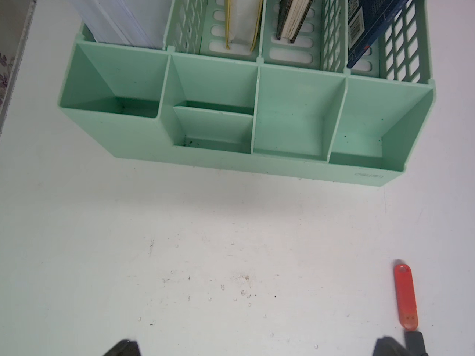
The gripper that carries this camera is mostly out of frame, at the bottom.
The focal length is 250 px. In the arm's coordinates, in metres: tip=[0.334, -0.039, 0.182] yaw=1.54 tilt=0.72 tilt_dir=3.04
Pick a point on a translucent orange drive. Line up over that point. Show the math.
Translucent orange drive: pixel (403, 272)
Spot straight below the gripper: (249, 303)
Error right in the image ≈ 0.170 m
Error up in the image ≈ 0.029 m
Image right, in the arm's axes = (cos(yaw), sin(yaw)) = (cos(1.54), sin(1.54)) = (0.031, 1.000)
Image up, in the arm's axes = (-sin(yaw), cos(yaw)) = (-1.000, 0.031)
Move = error right · image right + error up · image up = 0.170 · (0.031, 1.000) + 0.029 · (-1.000, 0.031) = (-0.024, 0.171) m
New position = tip + move = (0.334, -0.039) + (-0.024, 0.171) = (0.310, 0.132) m
Distance to move = √((-0.024)² + 0.171²) = 0.173 m
Already lined up (within 0.02 m)? 0.173 ≥ 0.02, so no
